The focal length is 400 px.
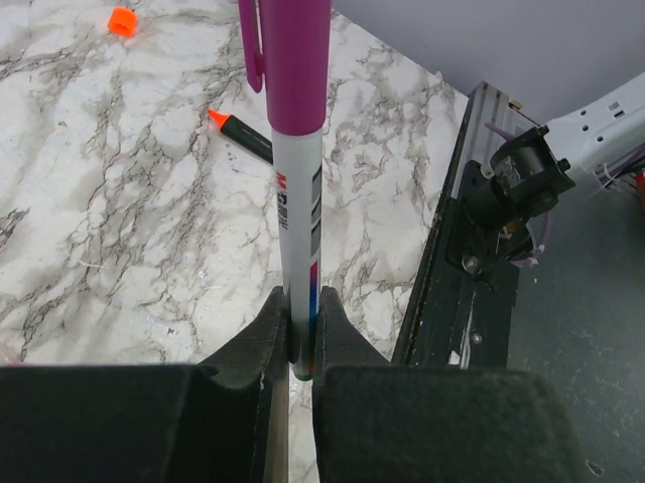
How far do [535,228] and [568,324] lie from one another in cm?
15.1

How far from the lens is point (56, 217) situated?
359 millimetres

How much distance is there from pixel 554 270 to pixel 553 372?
0.158m

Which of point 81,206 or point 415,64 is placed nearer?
point 81,206

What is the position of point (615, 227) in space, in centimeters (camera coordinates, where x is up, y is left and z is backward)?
(3.2, -50.4, -68.1)

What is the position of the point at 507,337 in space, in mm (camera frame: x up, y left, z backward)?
(-114, -226, -490)

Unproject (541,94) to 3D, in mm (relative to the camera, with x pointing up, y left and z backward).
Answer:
(276, -391, -708)

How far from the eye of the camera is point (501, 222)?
519mm

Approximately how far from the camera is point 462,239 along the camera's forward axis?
1.731ft

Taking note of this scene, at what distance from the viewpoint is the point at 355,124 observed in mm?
562

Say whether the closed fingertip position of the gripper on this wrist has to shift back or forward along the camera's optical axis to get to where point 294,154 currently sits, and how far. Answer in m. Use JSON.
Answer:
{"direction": "back", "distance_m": 0.073}

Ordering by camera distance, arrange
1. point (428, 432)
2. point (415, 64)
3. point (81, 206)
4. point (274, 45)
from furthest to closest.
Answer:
point (415, 64)
point (81, 206)
point (274, 45)
point (428, 432)

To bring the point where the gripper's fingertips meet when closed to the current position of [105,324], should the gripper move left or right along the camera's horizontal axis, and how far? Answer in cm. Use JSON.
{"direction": "left", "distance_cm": 18.3}

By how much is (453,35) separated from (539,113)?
223mm

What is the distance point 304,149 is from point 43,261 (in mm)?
359

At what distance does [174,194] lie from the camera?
413mm

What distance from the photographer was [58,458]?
2.9 centimetres

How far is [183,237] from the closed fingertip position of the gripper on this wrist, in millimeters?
283

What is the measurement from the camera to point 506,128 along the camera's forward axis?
27.46 inches

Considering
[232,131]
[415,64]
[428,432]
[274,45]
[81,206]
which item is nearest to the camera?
[428,432]

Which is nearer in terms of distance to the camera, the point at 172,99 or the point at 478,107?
the point at 172,99

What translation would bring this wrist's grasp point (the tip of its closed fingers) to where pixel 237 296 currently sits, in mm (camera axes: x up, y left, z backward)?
(-30, 81, -241)

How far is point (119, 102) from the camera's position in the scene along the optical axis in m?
0.436

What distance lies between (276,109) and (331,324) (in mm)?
57

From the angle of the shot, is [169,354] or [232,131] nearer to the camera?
[169,354]

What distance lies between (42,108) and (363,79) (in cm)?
42.4

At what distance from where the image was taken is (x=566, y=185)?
43.6 centimetres
